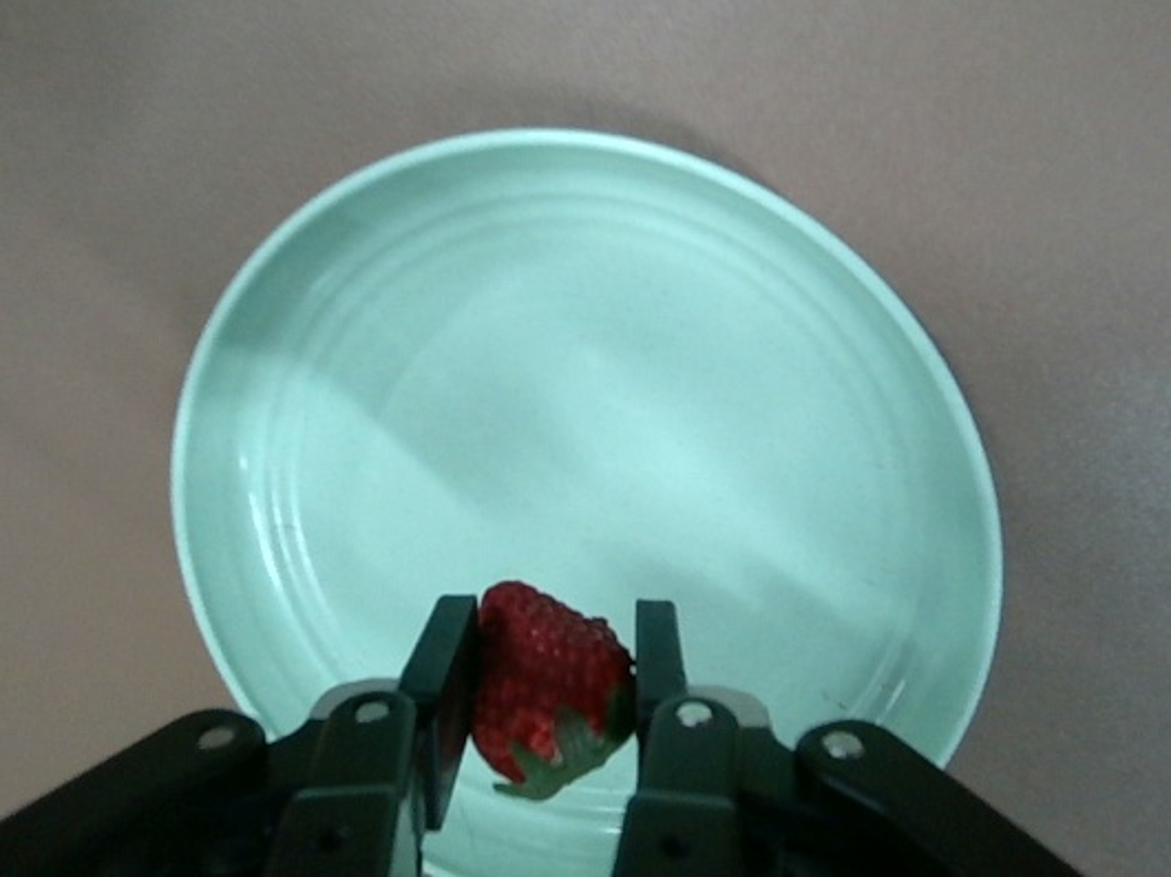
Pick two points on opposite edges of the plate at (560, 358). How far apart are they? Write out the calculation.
Actual span ≈ 18.6 cm
Opposite edges: (176, 423), (984, 455)
Span in pixels = √((984 - 176)² + (455 - 423)²) = 809 px
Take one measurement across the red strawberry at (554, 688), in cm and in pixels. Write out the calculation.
Actual span ≈ 3.1 cm
Opposite edges: (548, 797), (560, 601)
Span in pixels = √((560 - 548)² + (797 - 601)²) = 196 px
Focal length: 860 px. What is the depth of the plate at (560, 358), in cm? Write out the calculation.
Depth = focal length × actual span / span in pixels = 860 × 18.6 / 809 = 19.8 cm
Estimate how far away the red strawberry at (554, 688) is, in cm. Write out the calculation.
Depth = focal length × actual span / span in pixels = 860 × 3.1 / 196 = 13.6 cm
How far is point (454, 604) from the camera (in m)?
0.16
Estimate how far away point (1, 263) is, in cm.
24.2
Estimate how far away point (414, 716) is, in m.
0.12
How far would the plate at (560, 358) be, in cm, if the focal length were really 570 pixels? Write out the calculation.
Depth = focal length × actual span / span in pixels = 570 × 18.6 / 809 = 13.1 cm
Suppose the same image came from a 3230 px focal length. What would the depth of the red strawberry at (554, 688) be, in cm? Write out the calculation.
Depth = focal length × actual span / span in pixels = 3230 × 3.1 / 196 = 51.1 cm
